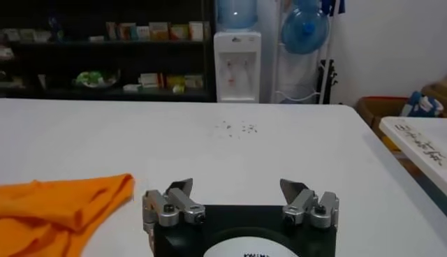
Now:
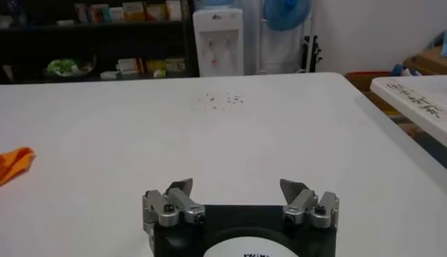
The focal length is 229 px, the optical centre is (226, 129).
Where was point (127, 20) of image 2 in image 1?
[152, 38]
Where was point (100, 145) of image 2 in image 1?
[126, 167]
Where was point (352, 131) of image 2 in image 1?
[358, 170]
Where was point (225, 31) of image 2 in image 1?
[243, 53]
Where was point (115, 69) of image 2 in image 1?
[137, 82]
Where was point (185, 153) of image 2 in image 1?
[202, 181]
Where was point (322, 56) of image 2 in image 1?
[337, 80]
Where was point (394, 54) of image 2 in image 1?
[412, 80]
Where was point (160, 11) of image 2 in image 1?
[183, 31]
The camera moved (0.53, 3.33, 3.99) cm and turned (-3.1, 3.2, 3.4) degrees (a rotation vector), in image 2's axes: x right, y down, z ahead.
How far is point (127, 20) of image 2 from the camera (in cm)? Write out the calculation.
Same point in image 1: (152, 38)
Lens distortion: small
Without the rotation = (152, 38) rotated by (3.1, -3.2, -3.4) degrees = (130, 26)
Disparity in y = 26 - 20 = 6 px, too small to triangulate
Depth by eye ~ 161.9 cm
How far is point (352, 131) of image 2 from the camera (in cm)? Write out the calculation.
Same point in image 1: (358, 170)
Lens distortion: small
Without the rotation = (358, 170) rotated by (3.1, -3.2, -3.4) degrees = (342, 149)
Disparity in y = 149 - 131 = 18 px
Pixels from centre = 149 - 129 = 20 px
Depth = (focal length * move down - pixels from centre * move ahead) / disparity = (229 * 3.33 - 20 * 3.99) / 18 = (762.57 - 79.8) / 18 = 682.77 / 18 = 37.9 cm
